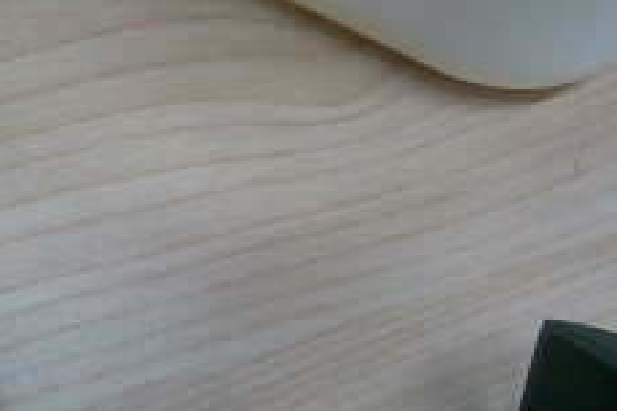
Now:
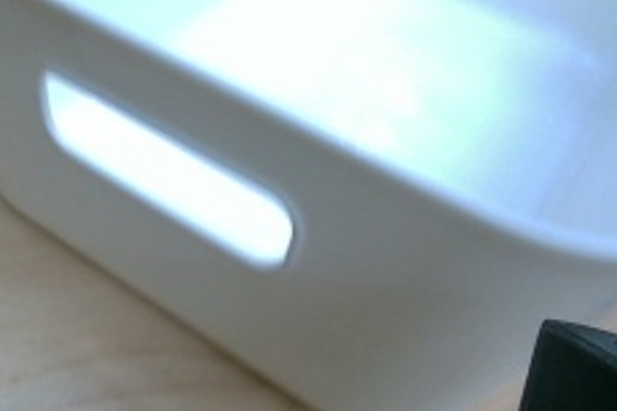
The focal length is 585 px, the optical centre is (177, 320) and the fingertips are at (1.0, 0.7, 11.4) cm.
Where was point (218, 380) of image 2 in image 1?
[291, 45]
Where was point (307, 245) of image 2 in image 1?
out of view
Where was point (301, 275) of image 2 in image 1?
out of view
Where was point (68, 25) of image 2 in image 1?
out of view
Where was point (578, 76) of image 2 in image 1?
out of view
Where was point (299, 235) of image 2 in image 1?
out of view
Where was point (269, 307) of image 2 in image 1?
out of view
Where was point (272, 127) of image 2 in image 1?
out of view
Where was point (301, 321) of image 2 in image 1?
out of view
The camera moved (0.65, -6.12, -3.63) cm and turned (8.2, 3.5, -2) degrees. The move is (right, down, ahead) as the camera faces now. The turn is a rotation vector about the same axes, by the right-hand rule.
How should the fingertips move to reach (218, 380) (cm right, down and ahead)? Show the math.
In image 1: (291, 45)
Lens distortion: small
With the camera's turn undone = (291, 45) rotated by (-8.2, -3.5, 2) degrees = (257, 147)
Parallax in y = 147 - 380 = -233 px
Pixels from centre = 147 - 320 = -173 px
Depth = (focal length * move down - pixels from centre * move ahead) / parallax = (585 * (-6.12) - (-173) * (-3.63)) / (-233) = (-3580.2 - 627.99) / (-233) = -4208.19 / (-233) = 18.1 cm
Right of the camera = (x - centre x) * depth / focal length = (218 - 177) * 18.1 / 585 = 1.3 cm
Down from the camera = (y - centre y) * depth / focal length = (380 - 320) * 18.1 / 585 = 1.9 cm
From the fingertips = (right, down, depth) - fingertips = (1.3, 1.9, 18.1) - (1.0, 0.7, 11.4) = (0.3, 1.2, 6.7) cm
Between the fingers? no
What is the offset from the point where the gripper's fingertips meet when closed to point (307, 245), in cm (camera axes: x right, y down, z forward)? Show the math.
In image 1: out of view, so can't triangulate
Estimated depth ~ 12.0 cm
Right of the camera = (x - centre x) * depth / focal length = (307 - 177) * 12.0 / 585 = 2.7 cm
Down from the camera = (y - centre y) * depth / focal length = (245 - 320) * 12.0 / 585 = -1.5 cm
From the fingertips = (right, down, depth) - fingertips = (2.7, -1.5, 12.0) - (1.0, 0.7, 11.4) = (1.7, -2.2, 0.6) cm
Between the fingers? no
